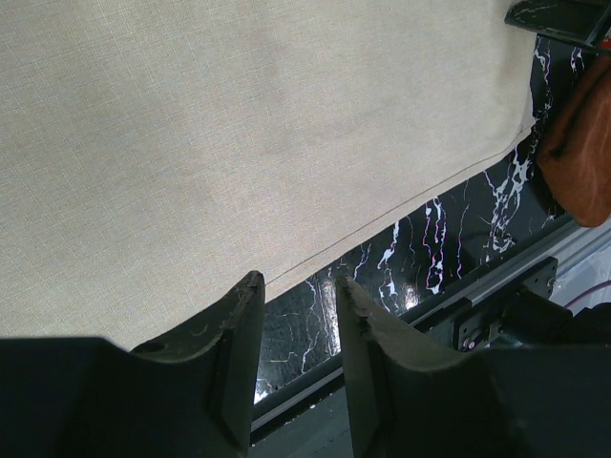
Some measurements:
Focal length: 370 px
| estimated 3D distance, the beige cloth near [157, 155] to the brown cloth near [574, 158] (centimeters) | 40.0 |
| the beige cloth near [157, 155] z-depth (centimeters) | 20.8 |
